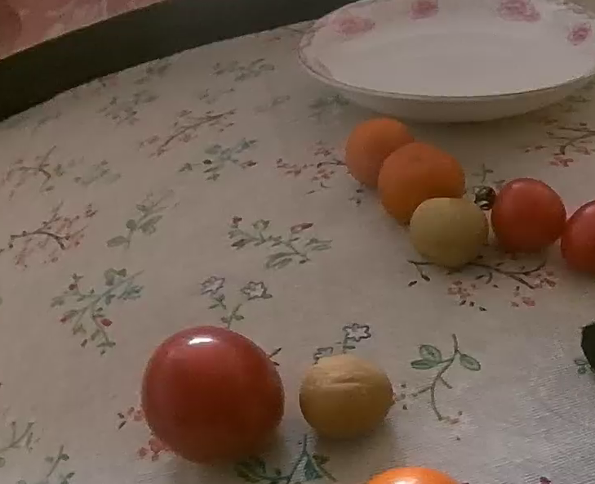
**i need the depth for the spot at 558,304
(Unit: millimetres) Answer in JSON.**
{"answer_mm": 206}

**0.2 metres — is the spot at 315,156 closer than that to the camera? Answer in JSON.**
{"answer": false}

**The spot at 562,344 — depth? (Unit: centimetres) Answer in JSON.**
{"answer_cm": 19.2}

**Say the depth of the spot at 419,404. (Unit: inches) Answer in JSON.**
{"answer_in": 7.3}

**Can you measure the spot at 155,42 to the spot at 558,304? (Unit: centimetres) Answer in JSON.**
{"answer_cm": 37.3}

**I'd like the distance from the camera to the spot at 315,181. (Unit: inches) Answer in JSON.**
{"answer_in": 11.6}

